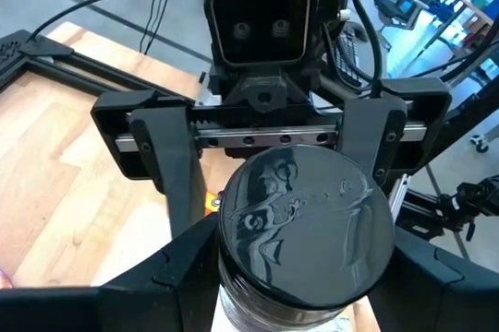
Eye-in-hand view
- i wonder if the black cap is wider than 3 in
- no
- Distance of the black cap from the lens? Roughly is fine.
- 3 in
